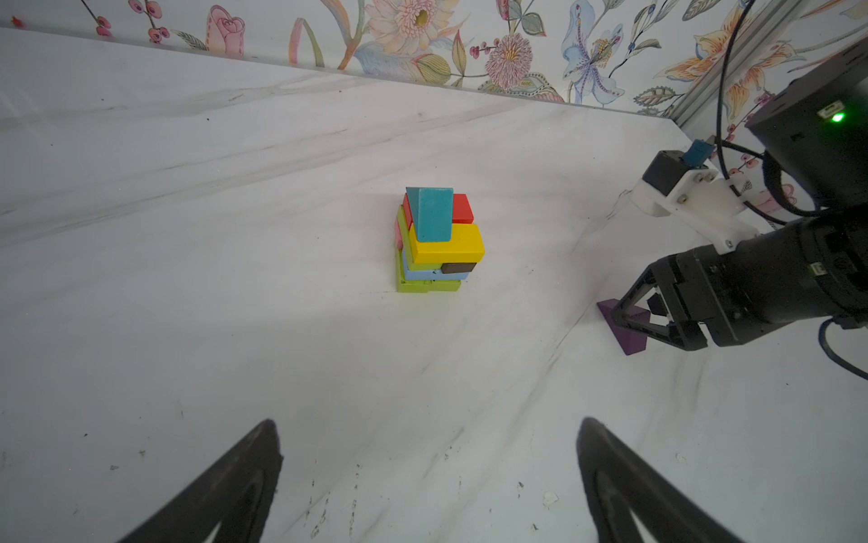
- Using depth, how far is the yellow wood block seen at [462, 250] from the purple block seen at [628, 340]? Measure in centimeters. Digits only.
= 20.2
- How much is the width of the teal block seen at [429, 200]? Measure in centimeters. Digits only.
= 3.4
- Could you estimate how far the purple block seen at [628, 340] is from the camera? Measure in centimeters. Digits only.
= 31.1
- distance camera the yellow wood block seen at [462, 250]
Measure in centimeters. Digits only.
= 25.7
